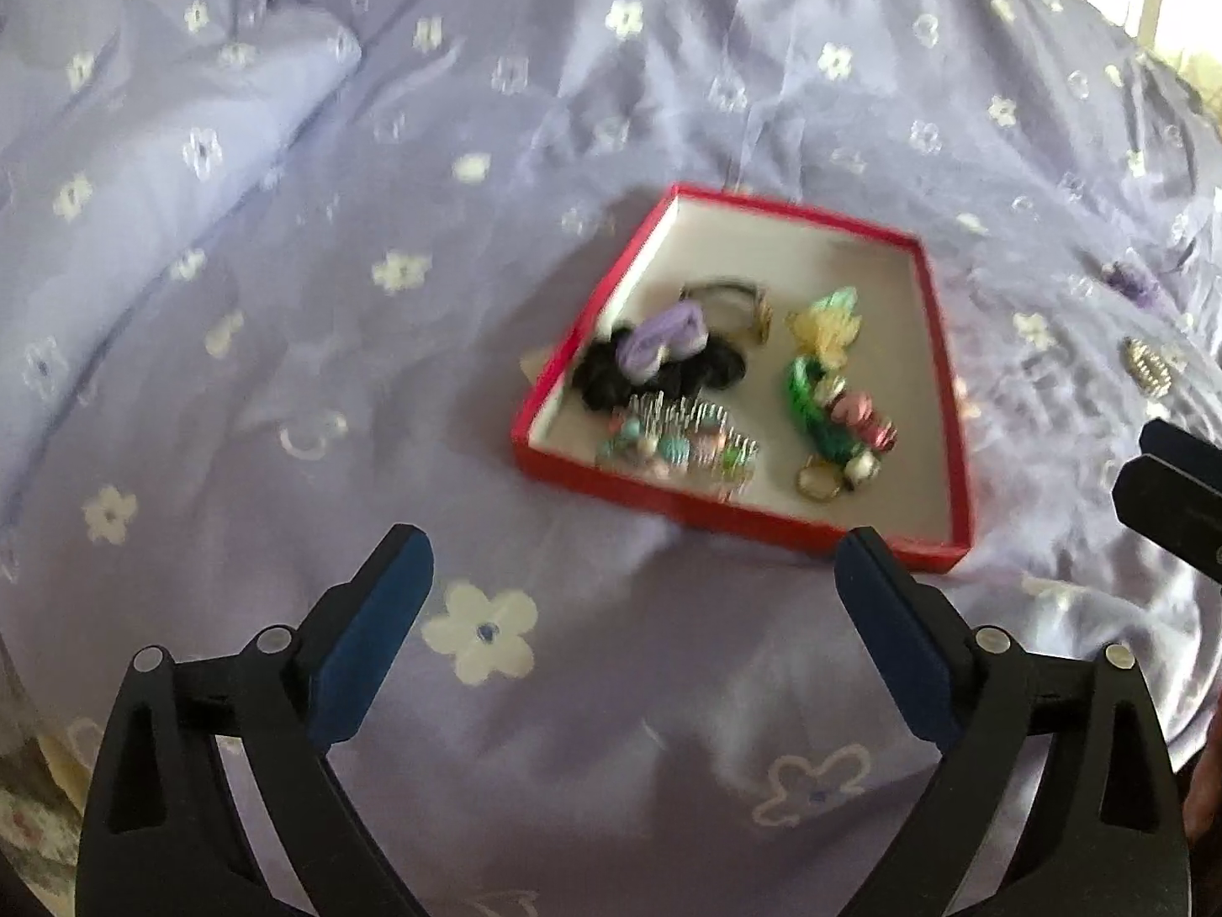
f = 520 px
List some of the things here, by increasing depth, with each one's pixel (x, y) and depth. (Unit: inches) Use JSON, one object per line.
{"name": "red and white box", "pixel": [918, 499], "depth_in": 9.0}
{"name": "beaded bracelet", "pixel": [656, 437], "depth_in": 9.4}
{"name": "gold ring", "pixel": [819, 479], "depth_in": 9.4}
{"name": "green hair tie", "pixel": [832, 441], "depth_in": 9.6}
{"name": "black hair scrunchie", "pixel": [601, 385], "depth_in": 10.3}
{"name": "purple hair tie", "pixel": [679, 332], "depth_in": 10.5}

